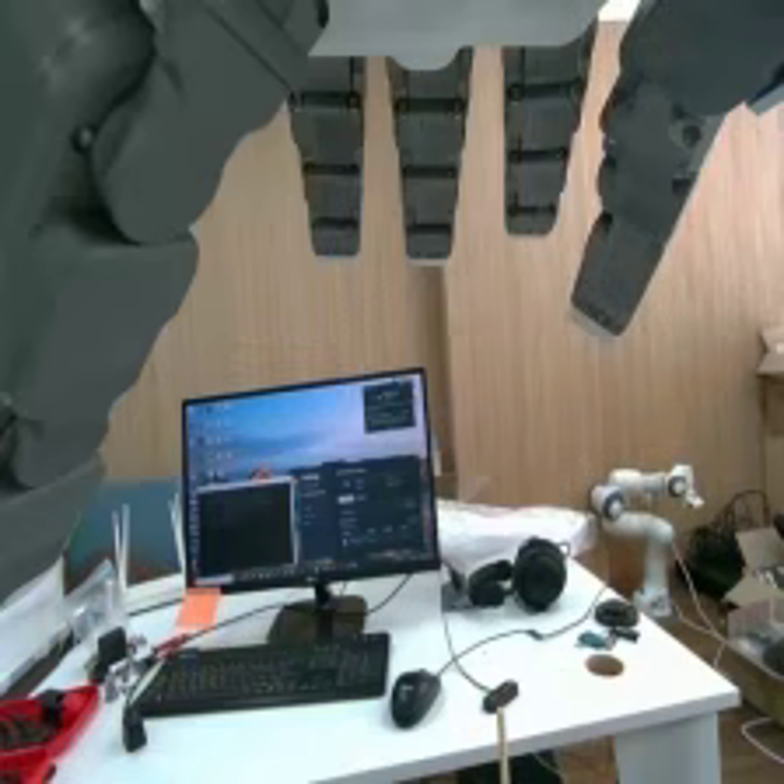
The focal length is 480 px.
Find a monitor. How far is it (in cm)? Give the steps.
Pixel: (323, 484)
Endpoints: (185, 495), (429, 470)
Apparent size = √((429 - 185)² + (495 - 470)²) = 245 px
True size ≈ 52.7 cm
Depth = focal length × true size / apparent size = 480 × 52.7 / 245 = 103.2 cm
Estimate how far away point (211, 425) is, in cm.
104.7
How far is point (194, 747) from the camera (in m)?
0.721
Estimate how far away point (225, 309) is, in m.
2.698
